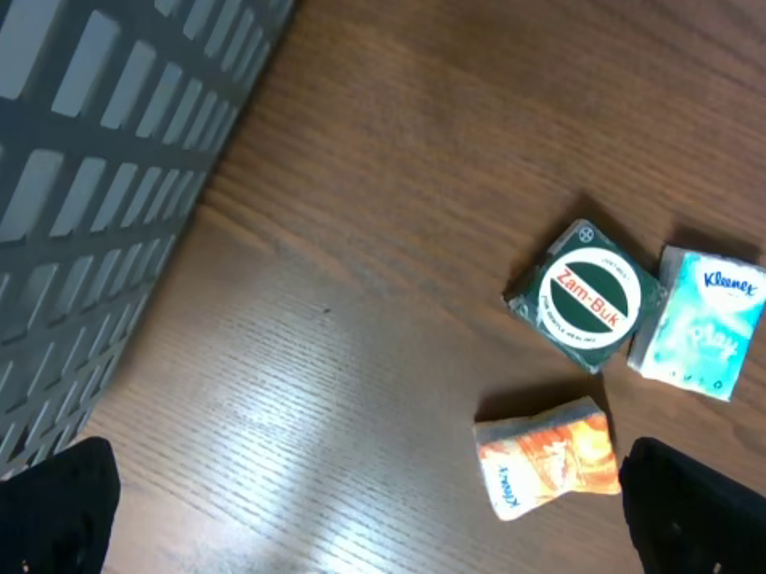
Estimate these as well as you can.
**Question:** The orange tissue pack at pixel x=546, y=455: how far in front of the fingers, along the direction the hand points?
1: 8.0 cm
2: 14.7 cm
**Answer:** 2: 14.7 cm

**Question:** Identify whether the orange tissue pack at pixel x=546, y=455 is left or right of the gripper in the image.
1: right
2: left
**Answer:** 1: right

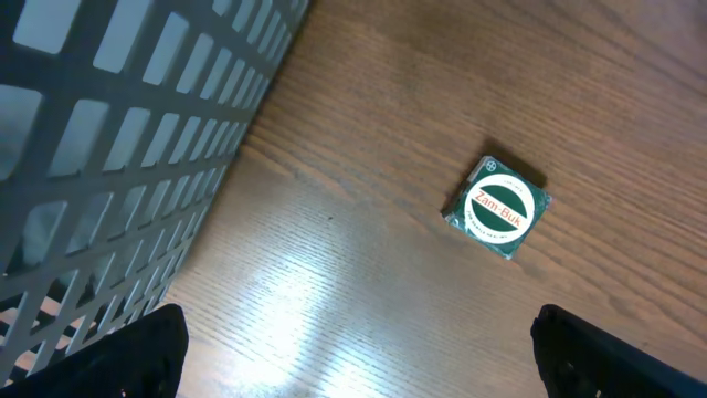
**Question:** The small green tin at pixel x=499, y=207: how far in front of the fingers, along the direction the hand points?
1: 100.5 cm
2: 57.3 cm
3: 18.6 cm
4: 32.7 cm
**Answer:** 3: 18.6 cm

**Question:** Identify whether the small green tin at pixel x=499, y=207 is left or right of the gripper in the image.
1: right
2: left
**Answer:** 1: right

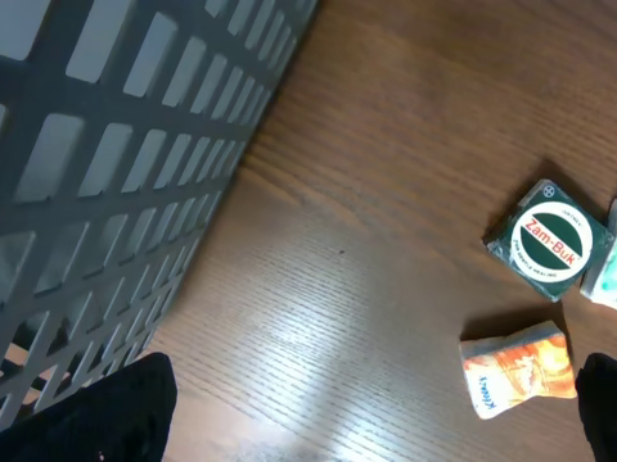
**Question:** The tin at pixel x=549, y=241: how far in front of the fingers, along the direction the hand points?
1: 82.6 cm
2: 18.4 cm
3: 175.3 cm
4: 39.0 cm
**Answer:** 2: 18.4 cm

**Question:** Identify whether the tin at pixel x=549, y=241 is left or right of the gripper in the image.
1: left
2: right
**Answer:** 2: right

